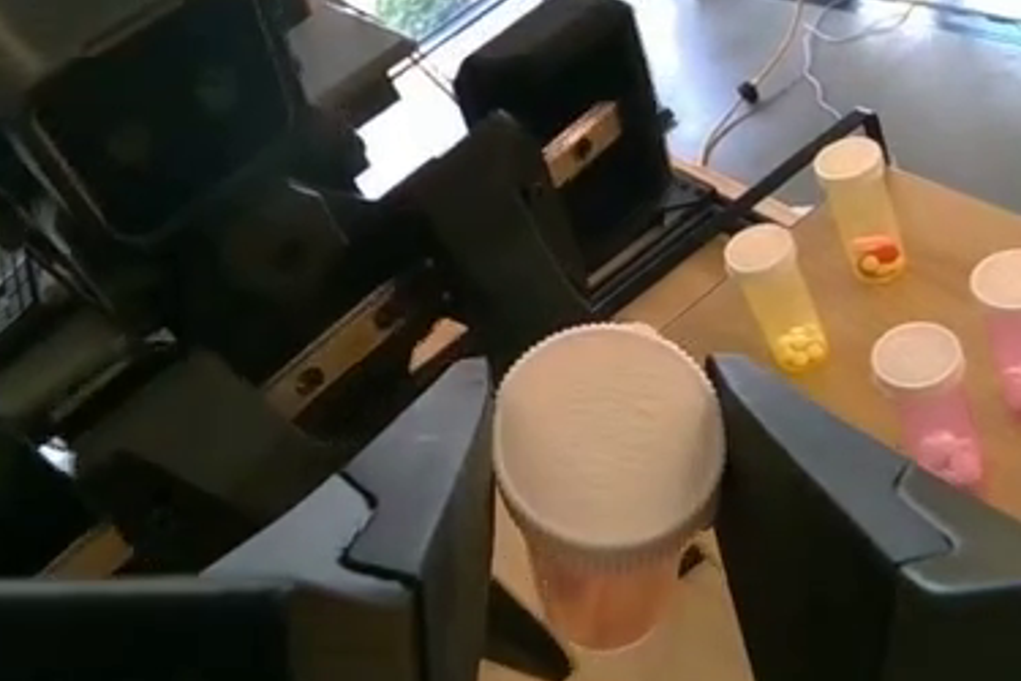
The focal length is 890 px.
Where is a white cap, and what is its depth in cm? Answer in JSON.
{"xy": [608, 456], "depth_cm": 9.3}
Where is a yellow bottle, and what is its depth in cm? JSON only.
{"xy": [850, 162], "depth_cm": 35.4}
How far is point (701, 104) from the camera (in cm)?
246.1
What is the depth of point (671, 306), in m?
0.432
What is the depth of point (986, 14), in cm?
215.9
